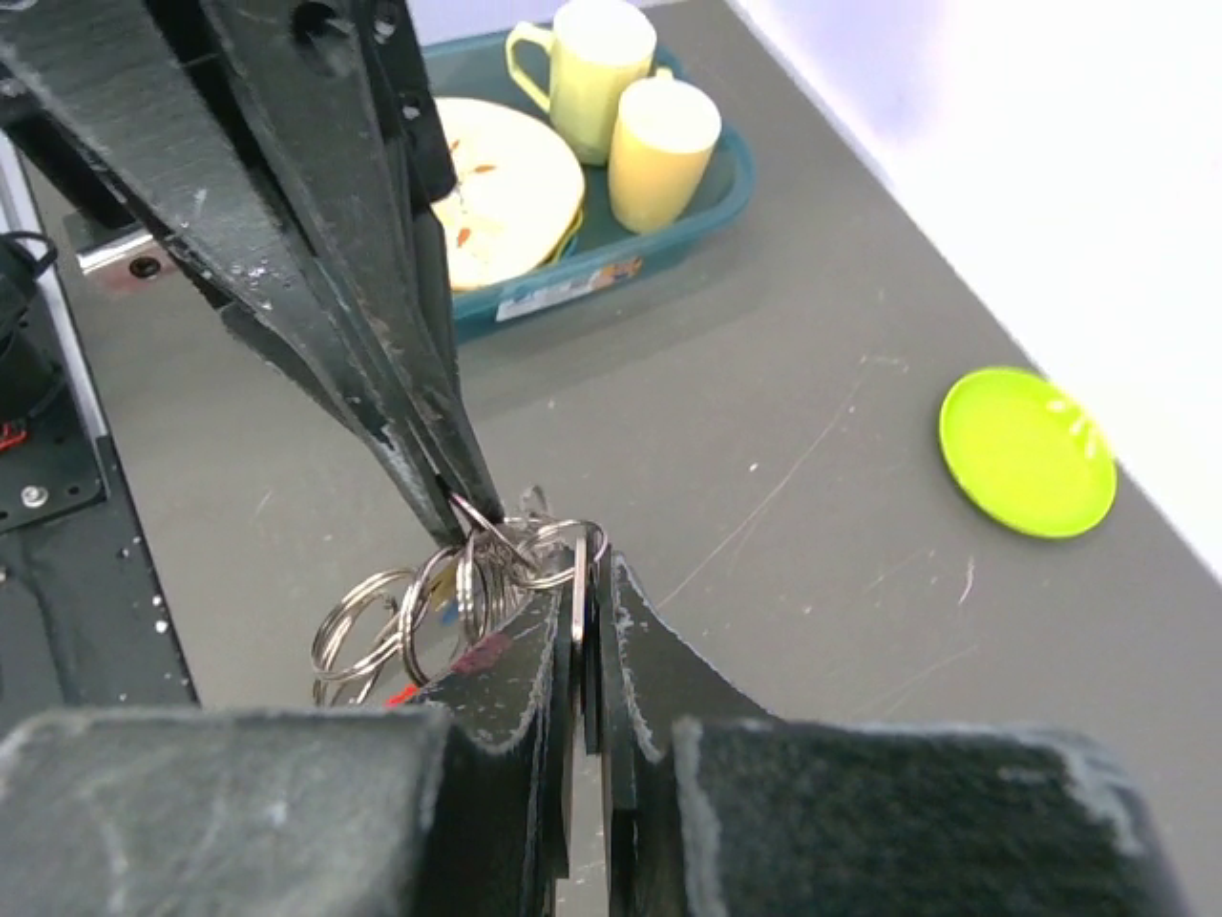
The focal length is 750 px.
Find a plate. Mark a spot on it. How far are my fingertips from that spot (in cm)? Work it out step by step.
Where the fingertips would meet: at (592, 566), depth ≈ 14.9 cm
Plate: at (1024, 449), depth ≈ 61.3 cm
Ahead = object depth - fingertip depth = 61.3 - 14.9 = 46.4 cm
Right of the fingertips ≈ 34.5 cm
Down from the fingertips ≈ -3.2 cm
Straight-line distance = √(ahead² + right² + down²) = √(46.4² + 34.5² + (-3.2)²) = 57.9 cm
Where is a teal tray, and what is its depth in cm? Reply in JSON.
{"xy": [604, 256], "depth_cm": 53.8}
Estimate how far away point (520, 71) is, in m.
0.633
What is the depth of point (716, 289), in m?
0.647
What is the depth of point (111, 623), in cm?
44.8
